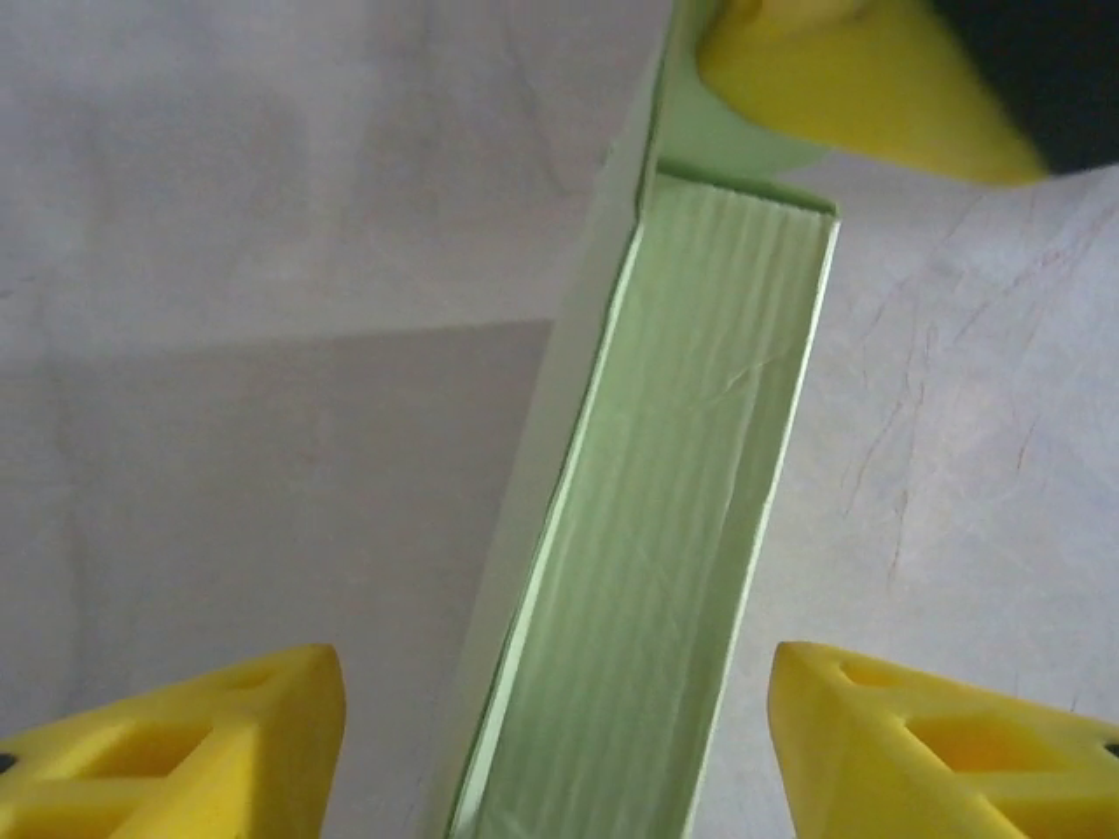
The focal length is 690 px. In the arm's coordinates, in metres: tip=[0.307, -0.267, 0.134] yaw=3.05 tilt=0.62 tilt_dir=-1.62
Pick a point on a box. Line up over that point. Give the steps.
Box: at (682, 525)
Going straight down, the gripper lands at: (556, 664)
Gap right in the picture ≈ 0.020 m
Gap up in the picture ≈ 0.021 m
Picture right, in the arm's axes = (cos(yaw), sin(yaw)) = (cos(3.05), sin(3.05)) = (-0.996, 0.091)
Picture up, in the arm's axes = (-sin(yaw), cos(yaw)) = (-0.091, -0.996)
Move = gap right × picture right + gap up × picture up = 0.020 × (-0.996, 0.091) + 0.021 × (-0.091, -0.996) = (-0.022, -0.019) m
Target = tip + move = (0.307, -0.267) + (-0.022, -0.019) = (0.285, -0.286) m
Distance to move = √((-0.022)² + (-0.019)²) = 0.029 m
Lined up already (within 0.02 m)? 0.029 ≥ 0.02, so no
